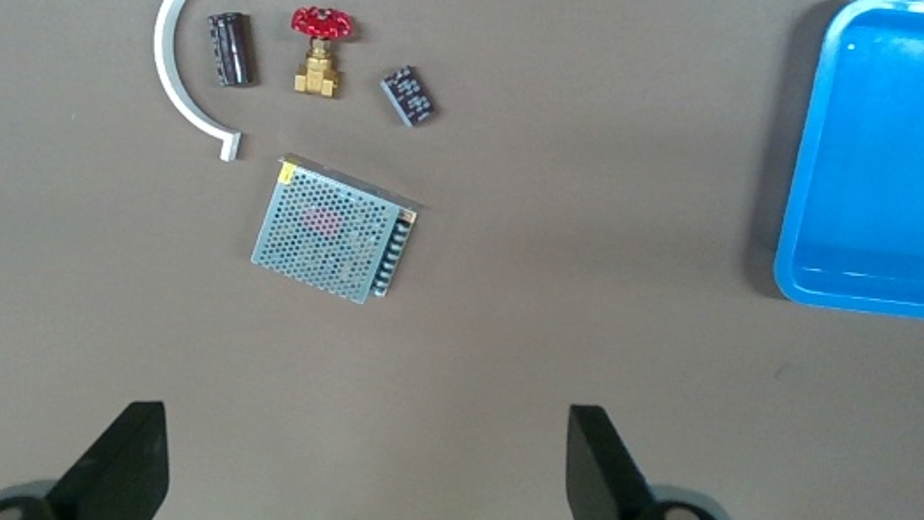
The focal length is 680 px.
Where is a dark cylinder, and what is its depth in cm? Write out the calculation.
Pixel: (225, 27)
Edge pixels: (227, 12), (237, 85)
Size in pixels = sqrt((237 - 227)^2 + (85 - 12)^2) = 74 px
Physical size: about 6.3 cm
Distance = focal length * physical size / size in pixels = 680 * 6.3 / 74 = 57.9 cm
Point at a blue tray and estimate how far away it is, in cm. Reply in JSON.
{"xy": [873, 225], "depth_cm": 60.1}
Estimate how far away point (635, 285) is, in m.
0.630
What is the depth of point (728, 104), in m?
0.591
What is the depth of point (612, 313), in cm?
63.7
